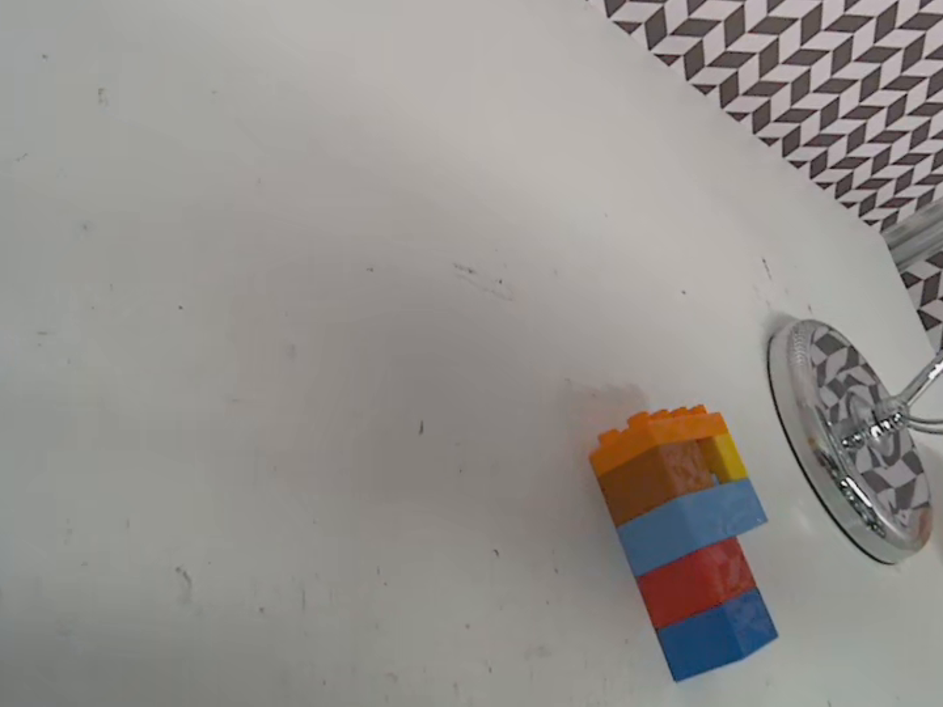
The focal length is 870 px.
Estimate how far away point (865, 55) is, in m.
0.73
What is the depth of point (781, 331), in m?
0.56
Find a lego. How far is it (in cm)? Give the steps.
Location: (727, 633)
Endpoints: (666, 659), (768, 615)
Size in pixels = sqrt((768 - 666)^2 + (659 - 615)^2) = 111 px
Real size: about 4.2 cm
Distance from the camera = focal length * real size / size in pixels = 870 * 4.2 / 111 = 32.9 cm
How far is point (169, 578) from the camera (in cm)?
21.9
